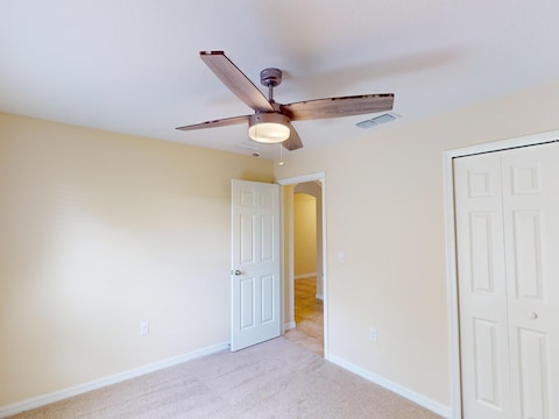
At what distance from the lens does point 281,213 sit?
4.07 metres

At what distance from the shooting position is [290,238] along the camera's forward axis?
14.0 feet

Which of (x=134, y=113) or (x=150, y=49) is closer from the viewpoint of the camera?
(x=150, y=49)

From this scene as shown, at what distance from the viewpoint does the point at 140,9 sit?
1.21 m

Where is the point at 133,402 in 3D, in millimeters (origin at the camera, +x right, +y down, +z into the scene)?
(-1244, 1629, 2361)

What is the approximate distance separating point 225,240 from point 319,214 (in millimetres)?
3706

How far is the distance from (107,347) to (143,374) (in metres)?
0.47

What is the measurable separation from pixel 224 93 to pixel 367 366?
281 cm

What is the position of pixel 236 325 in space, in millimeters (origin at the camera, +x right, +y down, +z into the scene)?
(-520, 1367, 3418)

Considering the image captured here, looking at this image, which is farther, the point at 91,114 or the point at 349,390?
the point at 349,390

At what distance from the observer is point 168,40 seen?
4.63ft

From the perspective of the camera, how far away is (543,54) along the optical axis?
1729 millimetres

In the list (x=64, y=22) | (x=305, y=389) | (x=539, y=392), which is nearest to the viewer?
(x=64, y=22)

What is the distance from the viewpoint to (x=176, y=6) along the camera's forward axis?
120cm

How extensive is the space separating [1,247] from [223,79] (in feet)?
7.56

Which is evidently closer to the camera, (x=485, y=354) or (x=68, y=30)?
(x=68, y=30)

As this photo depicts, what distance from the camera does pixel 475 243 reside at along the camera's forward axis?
2.39m

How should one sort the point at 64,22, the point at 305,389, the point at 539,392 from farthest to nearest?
the point at 305,389 > the point at 539,392 > the point at 64,22

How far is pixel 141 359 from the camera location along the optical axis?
281cm

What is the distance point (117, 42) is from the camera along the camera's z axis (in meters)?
1.41

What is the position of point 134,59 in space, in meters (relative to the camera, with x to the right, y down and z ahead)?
(-0.82, -0.84, 1.57)

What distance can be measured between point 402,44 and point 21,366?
3.49m

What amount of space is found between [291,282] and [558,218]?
2.91m
